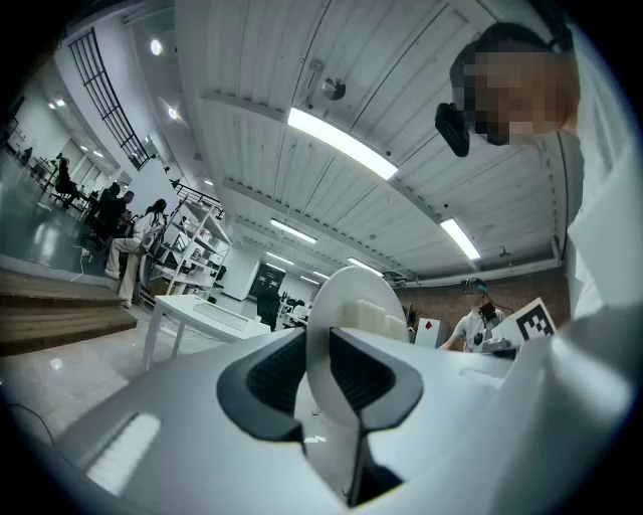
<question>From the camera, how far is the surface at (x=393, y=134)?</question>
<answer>1.21 m.</answer>
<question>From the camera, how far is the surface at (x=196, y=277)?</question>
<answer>2.88 m.</answer>
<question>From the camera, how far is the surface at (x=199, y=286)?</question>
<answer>2.98 m.</answer>
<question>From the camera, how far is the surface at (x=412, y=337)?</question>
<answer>2.87 m.</answer>
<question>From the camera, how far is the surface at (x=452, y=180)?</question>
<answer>1.34 m.</answer>
